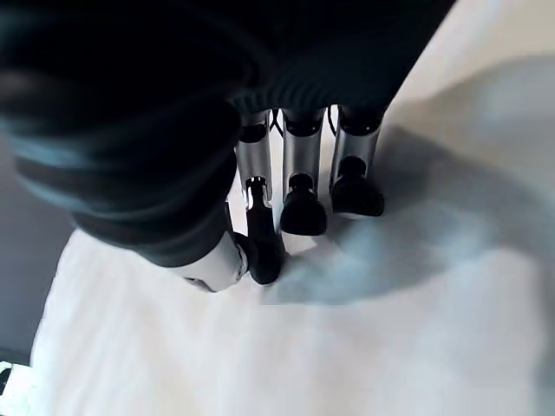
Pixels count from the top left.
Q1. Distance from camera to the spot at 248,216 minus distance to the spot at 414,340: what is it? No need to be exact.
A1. 0.05 m

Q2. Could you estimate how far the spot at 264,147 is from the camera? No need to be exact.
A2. 0.13 m

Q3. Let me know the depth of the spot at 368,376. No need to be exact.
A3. 0.10 m

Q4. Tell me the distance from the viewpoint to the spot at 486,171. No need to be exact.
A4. 0.11 m

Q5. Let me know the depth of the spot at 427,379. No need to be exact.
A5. 0.09 m

